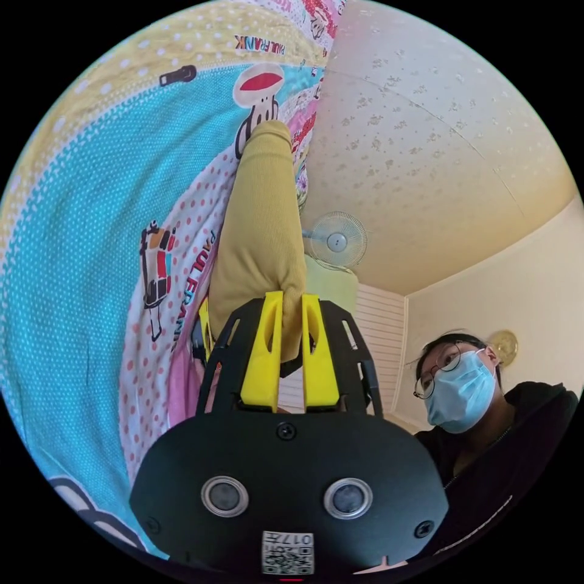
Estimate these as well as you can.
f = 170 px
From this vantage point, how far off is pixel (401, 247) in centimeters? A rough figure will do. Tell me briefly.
Somewhere near 160 cm.
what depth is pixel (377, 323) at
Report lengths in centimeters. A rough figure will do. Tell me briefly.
256 cm.
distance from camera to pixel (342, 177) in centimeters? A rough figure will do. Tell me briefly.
It's roughly 105 cm from the lens.
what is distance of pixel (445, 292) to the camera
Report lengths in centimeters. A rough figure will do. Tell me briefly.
Roughly 184 cm.
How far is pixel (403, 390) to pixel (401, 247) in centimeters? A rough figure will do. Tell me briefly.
The distance is about 236 cm.
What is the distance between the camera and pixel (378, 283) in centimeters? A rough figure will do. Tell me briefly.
It's about 255 cm away.
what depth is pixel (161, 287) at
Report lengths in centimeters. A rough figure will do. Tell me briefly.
Its depth is about 14 cm.
